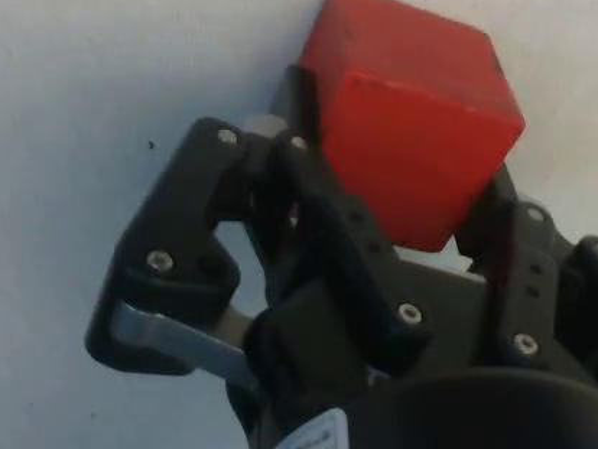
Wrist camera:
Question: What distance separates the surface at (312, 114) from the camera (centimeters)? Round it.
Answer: 22

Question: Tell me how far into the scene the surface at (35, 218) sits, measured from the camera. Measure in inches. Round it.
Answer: 12

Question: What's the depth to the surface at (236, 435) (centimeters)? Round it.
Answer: 38

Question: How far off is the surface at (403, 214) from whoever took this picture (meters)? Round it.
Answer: 0.24

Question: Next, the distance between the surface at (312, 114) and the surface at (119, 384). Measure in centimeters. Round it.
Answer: 18

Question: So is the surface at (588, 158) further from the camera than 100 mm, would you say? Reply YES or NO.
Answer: YES

